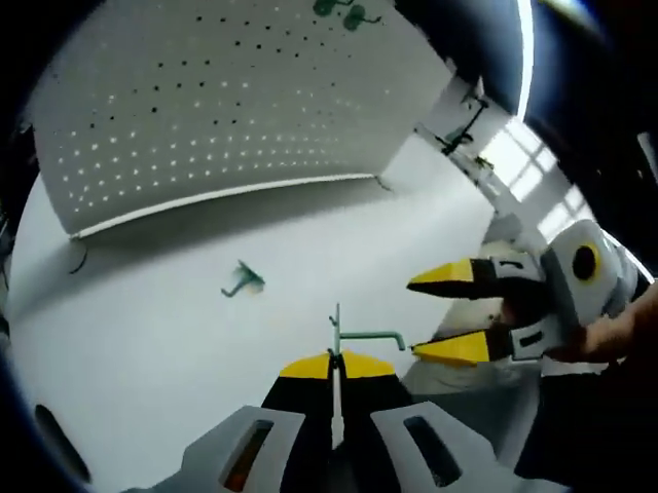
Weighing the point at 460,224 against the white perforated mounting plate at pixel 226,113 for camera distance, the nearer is the white perforated mounting plate at pixel 226,113.
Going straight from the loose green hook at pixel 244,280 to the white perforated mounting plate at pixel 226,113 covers 0.205 m.
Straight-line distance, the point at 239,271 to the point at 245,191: 0.152 m.
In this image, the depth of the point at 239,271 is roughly 0.250 m.
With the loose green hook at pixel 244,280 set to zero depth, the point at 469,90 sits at 0.992 m.
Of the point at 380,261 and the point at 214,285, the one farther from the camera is the point at 380,261.
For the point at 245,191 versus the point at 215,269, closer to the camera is the point at 215,269.
